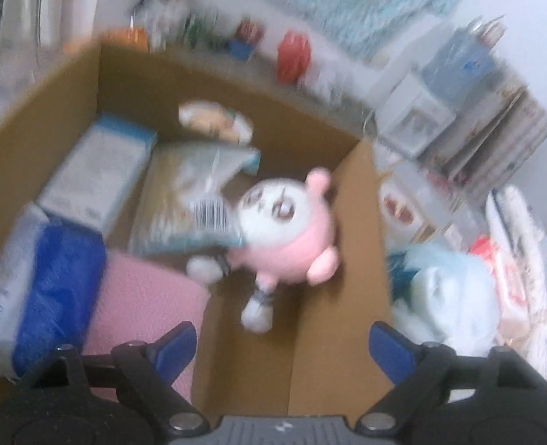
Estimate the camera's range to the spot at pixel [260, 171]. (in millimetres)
roughly 360 millimetres
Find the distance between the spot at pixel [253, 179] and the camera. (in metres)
roughly 0.355 metres
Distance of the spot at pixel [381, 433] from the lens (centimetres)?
roughly 5.4 centimetres
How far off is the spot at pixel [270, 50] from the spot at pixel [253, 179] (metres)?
roughly 1.504 metres
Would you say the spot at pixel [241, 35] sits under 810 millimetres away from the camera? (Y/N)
N
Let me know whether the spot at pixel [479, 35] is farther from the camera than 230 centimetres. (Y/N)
N
